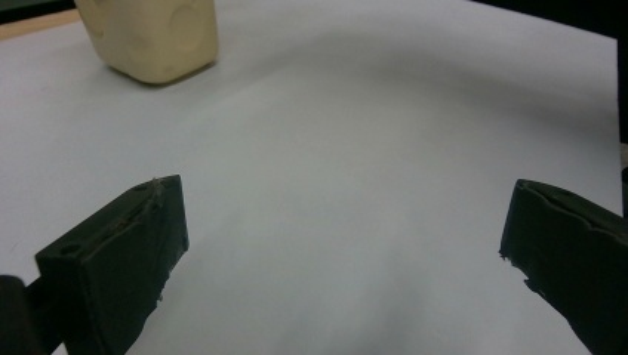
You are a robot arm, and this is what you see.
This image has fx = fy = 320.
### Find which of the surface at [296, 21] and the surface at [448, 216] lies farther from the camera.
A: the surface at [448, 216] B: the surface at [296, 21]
B

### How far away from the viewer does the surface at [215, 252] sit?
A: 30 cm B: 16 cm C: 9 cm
B

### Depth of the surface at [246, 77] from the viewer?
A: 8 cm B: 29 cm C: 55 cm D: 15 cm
B

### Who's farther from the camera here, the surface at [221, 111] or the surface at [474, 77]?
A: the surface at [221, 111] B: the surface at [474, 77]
B

